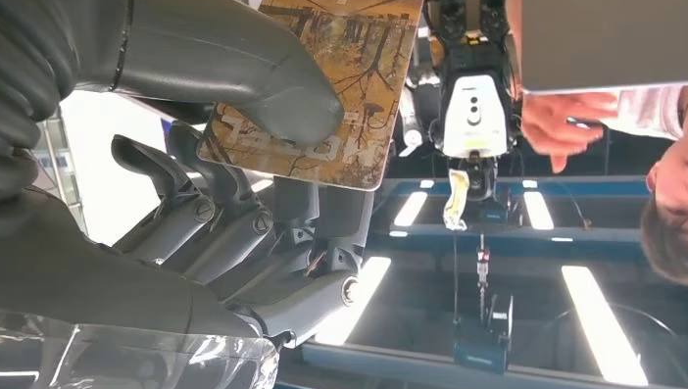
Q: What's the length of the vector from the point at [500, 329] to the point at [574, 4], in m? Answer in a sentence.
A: It comes to 2.2 meters.
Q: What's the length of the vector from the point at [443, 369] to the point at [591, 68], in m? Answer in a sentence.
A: It comes to 2.5 meters.
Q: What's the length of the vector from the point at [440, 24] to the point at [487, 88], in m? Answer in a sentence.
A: It comes to 0.4 meters.
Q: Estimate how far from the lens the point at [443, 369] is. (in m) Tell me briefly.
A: Looks like 2.4 meters.
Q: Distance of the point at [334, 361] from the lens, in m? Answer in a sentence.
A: It's about 2.7 meters away.
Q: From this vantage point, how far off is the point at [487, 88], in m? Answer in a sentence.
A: It's about 1.9 meters away.
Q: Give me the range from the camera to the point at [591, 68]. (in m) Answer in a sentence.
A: The depth is 0.2 meters.
